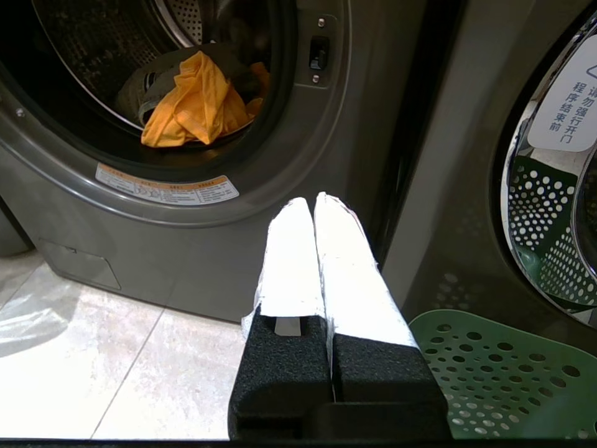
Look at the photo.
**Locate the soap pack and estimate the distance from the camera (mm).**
soap pack not found

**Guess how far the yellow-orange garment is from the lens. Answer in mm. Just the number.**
622

